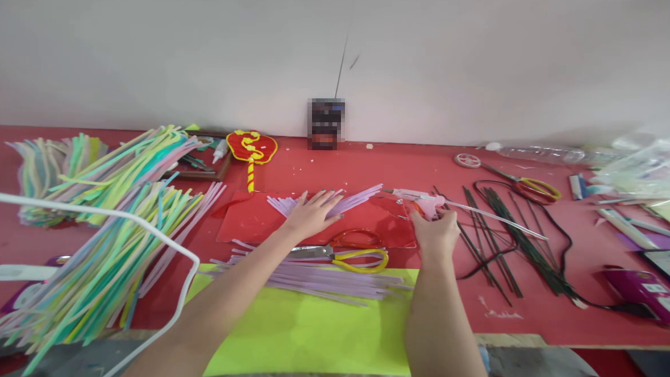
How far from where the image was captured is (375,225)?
1.290 feet

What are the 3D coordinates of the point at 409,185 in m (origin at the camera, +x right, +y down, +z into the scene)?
(0.191, -0.009, 0.499)

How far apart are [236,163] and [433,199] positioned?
1.606 feet

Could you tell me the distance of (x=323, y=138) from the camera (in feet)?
1.76

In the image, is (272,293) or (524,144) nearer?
(272,293)

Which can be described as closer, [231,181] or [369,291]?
[369,291]

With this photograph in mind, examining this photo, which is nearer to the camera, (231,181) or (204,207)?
(204,207)

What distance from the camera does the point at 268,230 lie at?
0.35 meters

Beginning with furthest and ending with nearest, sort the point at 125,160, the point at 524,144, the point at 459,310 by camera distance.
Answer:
1. the point at 524,144
2. the point at 125,160
3. the point at 459,310

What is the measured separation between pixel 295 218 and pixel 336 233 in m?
0.10

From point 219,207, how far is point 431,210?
0.45 meters

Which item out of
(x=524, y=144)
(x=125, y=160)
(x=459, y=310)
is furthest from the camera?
(x=524, y=144)

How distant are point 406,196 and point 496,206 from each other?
27.3cm

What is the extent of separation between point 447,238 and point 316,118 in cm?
43.8

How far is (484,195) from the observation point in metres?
0.52

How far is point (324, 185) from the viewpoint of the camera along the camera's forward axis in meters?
0.45

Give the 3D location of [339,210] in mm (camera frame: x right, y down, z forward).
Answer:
(8, 64, 392)

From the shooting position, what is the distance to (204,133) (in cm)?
49.9

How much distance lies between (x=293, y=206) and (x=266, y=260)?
0.16m

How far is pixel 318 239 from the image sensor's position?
35.5 cm

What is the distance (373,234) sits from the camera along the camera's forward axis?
37.4 cm

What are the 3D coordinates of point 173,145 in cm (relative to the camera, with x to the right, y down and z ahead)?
(-38.3, -13.4, 37.9)

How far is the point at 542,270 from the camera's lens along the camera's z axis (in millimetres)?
407
